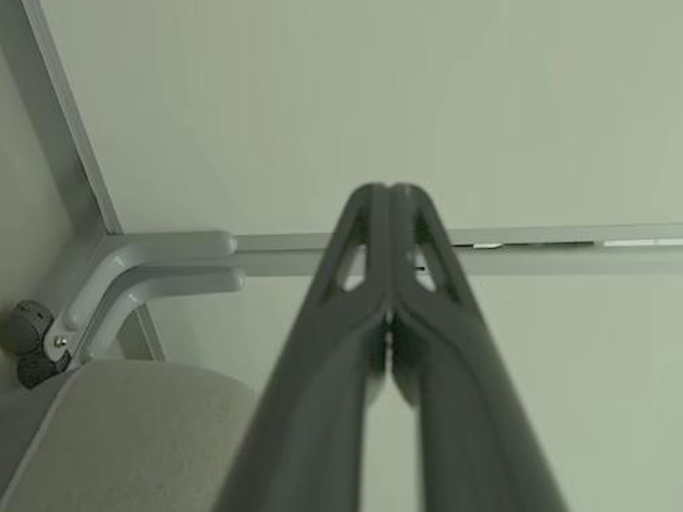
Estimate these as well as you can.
Looking at pixel (616, 19) and pixel (167, 297), what sits nearer the lens is pixel (616, 19).
The z-distance from the camera to pixel (64, 441) is 71.4 centimetres.
The camera is separated from pixel (102, 245) by 96.2 centimetres.
